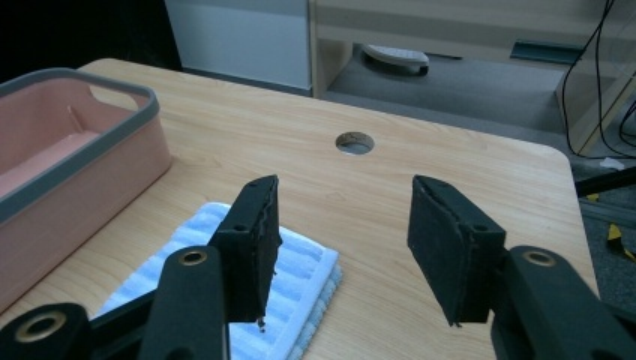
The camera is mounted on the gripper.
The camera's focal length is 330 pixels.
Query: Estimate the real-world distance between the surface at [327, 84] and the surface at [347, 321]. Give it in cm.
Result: Close to 157.7 cm.
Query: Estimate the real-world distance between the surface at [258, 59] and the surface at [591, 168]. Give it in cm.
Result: Close to 147.1 cm.
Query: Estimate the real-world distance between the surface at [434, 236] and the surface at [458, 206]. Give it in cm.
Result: Close to 1.0 cm.
